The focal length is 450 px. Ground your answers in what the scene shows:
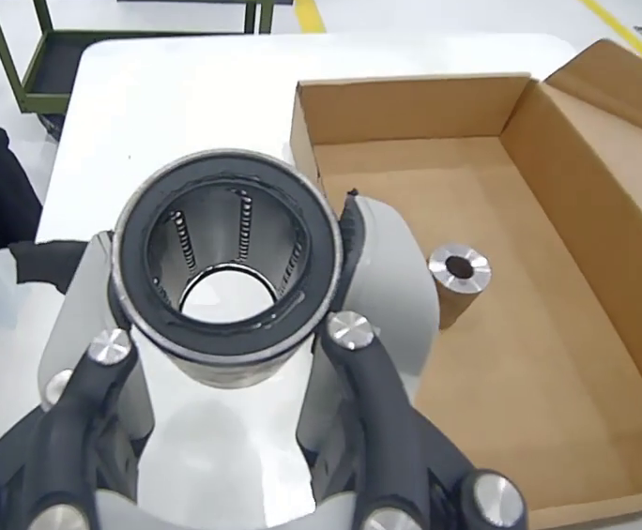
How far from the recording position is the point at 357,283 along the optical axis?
104mm

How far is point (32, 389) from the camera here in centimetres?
25.8

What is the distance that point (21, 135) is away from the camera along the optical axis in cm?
113.2

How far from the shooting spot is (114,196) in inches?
13.92

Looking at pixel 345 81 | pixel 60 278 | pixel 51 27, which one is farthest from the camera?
pixel 51 27

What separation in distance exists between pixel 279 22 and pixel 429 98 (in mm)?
1429

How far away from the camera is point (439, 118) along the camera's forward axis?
0.41 metres

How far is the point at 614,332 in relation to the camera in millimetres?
342

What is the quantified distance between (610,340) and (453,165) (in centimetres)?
18.1

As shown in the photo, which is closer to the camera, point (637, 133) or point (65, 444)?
point (65, 444)

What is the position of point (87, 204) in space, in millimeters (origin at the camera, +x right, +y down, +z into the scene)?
(-195, -49, 345)

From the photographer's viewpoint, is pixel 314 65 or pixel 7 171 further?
pixel 7 171

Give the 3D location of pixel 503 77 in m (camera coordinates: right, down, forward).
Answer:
(0.153, -0.158, 0.390)

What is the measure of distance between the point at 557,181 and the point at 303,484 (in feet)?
0.99

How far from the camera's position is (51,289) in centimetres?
22.7

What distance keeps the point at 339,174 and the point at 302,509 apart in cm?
25.5

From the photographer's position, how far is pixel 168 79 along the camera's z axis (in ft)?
1.46

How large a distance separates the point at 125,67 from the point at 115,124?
9.5cm

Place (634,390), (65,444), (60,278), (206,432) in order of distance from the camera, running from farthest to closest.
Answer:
(634,390) → (206,432) → (60,278) → (65,444)

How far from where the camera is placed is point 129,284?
0.319ft

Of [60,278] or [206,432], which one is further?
[206,432]

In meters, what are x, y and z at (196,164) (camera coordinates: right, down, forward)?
(-0.032, -0.025, 0.109)

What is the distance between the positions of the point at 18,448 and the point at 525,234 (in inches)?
14.96
